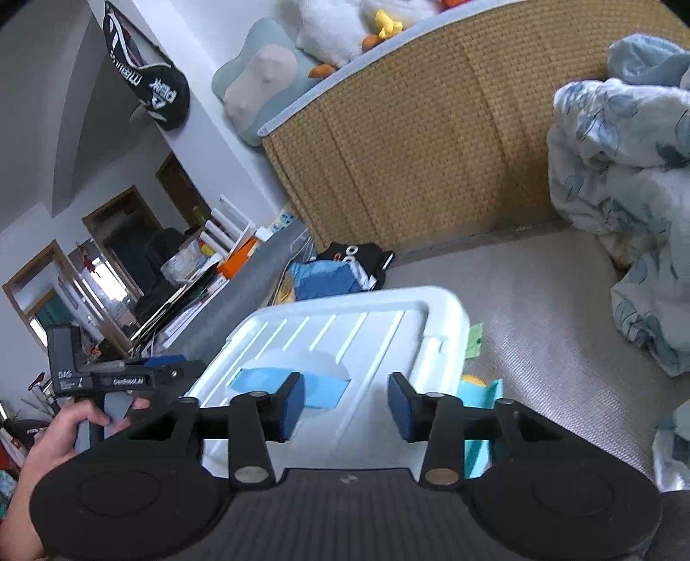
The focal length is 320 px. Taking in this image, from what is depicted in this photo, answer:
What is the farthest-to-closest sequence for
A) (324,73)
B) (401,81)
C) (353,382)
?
(324,73)
(401,81)
(353,382)

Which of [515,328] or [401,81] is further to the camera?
[401,81]

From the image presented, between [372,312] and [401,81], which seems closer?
[372,312]

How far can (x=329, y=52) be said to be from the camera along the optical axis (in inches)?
22.48

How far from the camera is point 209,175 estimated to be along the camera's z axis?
2.972ft

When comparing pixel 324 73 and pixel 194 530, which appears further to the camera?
pixel 324 73

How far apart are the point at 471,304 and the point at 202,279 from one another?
2.118 ft

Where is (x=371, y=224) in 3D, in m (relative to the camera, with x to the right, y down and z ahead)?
(0.061, -0.195, 0.741)

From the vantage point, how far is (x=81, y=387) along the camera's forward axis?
23.2 centimetres

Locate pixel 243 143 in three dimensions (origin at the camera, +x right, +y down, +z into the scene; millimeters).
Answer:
(-306, -492, 842)

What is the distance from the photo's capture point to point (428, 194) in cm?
62.8

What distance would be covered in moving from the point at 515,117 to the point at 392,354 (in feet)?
1.718

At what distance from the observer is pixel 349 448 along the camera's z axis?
0.164 metres

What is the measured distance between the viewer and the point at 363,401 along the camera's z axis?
0.612 ft

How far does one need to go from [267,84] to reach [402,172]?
16.59 inches

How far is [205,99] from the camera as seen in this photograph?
2.447ft

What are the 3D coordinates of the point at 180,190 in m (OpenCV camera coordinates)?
(-2.078, -1.478, 3.484)

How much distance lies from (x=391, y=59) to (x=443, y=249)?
16.01 inches

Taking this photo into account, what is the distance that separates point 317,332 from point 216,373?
0.127 metres

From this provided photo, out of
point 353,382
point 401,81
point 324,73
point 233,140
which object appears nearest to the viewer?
point 353,382

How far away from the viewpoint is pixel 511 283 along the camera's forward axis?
436 millimetres

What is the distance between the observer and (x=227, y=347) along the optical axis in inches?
13.21

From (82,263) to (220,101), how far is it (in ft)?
11.400
